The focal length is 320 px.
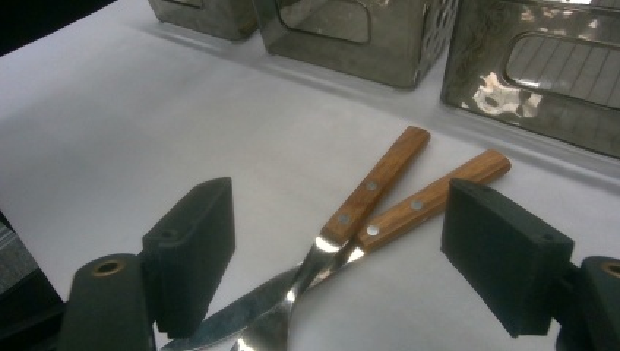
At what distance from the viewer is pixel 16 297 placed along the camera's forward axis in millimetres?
345

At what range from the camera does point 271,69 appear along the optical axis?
11.27 inches

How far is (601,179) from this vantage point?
171mm

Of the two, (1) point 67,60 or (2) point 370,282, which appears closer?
(2) point 370,282

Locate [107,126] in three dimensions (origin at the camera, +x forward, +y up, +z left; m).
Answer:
(0.270, 0.042, 0.173)

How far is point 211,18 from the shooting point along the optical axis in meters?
0.319

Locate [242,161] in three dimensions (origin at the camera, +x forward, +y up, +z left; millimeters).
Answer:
(221, 10, 47)

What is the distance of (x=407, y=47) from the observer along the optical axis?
211mm

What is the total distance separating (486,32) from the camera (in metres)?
0.173

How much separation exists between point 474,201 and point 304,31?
0.215 meters

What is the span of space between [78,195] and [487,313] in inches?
10.30

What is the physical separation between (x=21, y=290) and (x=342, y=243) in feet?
1.302

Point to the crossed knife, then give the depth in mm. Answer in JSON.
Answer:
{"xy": [432, 199], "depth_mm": 168}

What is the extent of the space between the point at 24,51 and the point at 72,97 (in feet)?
0.526

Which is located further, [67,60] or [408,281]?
[67,60]

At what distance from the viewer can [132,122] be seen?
26.9cm

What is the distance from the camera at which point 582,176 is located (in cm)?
17.4

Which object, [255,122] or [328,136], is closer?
[328,136]
